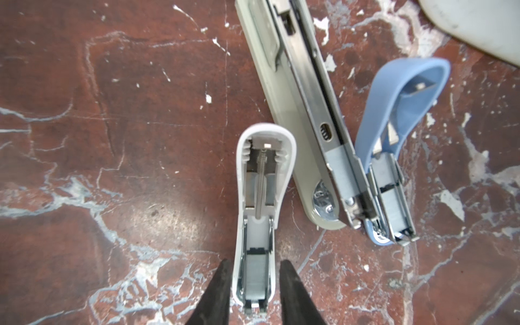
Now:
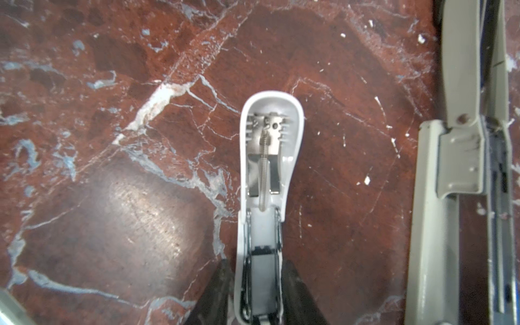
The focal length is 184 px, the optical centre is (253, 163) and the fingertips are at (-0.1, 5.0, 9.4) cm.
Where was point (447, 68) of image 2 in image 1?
out of view
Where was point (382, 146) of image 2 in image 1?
[206, 55]
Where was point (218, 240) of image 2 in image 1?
[108, 231]
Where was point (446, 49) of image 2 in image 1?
out of view
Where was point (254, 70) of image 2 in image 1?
[39, 66]
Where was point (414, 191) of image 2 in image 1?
[258, 78]
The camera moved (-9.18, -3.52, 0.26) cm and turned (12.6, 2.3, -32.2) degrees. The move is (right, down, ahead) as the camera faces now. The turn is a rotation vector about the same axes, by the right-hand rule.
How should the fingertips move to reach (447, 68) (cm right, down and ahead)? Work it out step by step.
Match in image 1: out of view, so can't triangulate
Estimated depth ≈ 12.4 cm
Right of the camera ≈ 13.2 cm
Down from the camera ≈ -6.0 cm
From the fingertips = (right, down, depth) − fingertips = (13.2, -6.0, 12.4) − (-0.1, 5.0, 9.4) = (13.3, -11.0, 3.0) cm
Between the fingers? no
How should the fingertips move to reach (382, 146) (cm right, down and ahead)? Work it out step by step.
Match in image 1: (206, 55)
Lens distortion: small
Without the rotation = (206, 55) rotated by (-12.6, -2.3, 32.2) degrees = (252, 93)
Disparity in x = 252 − 382 = -130 px
Pixels from centre = 252 − 253 = -1 px
Depth = (focal length × move right − pixels from centre × move ahead) / disparity = (184 × (-9.18) − (-1) × 0.26) / (-130) = (-1689.12 − (-0.26)) / (-130) = -1688.86 / (-130) = 13.0 cm
Right of the camera = (x − centre x) × depth / focal length = (382 − 253) × 13.0 / 184 = 9.1 cm
Down from the camera = (y − centre y) × depth / focal length = (146 − 163) × 13.0 / 184 = -1.2 cm
From the fingertips = (right, down, depth) − fingertips = (9.1, -1.2, 13.0) − (-0.1, 5.0, 9.4) = (9.2, -6.2, 3.6) cm
Between the fingers? no
